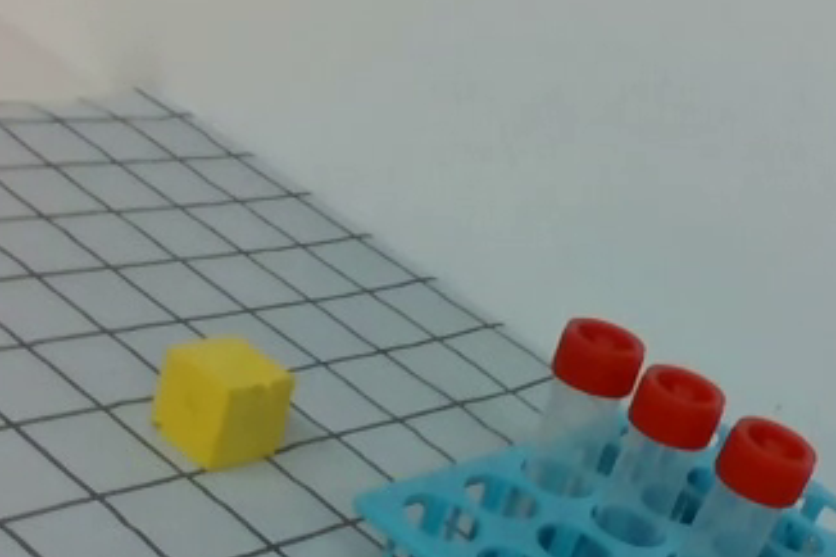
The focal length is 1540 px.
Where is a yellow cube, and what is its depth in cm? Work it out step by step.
Location: (224, 394)
Edges: (160, 386), (286, 420)
Span in the image = √((286 - 160)² + (420 - 386)²) = 131 px
True span ≈ 4.7 cm
Distance = focal length × true span / span in the image = 1540 × 4.7 / 131 = 55.3 cm
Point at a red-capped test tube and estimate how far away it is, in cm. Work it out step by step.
Location: (765, 460)
Edges: (710, 494), (774, 526)
Span in the image = √((774 - 710)² + (526 - 494)²) = 72 px
True span ≈ 2.2 cm
Distance = focal length × true span / span in the image = 1540 × 2.2 / 72 = 47.1 cm
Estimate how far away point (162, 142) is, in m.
0.813
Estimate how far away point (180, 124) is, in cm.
84.3
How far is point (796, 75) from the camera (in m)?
0.647
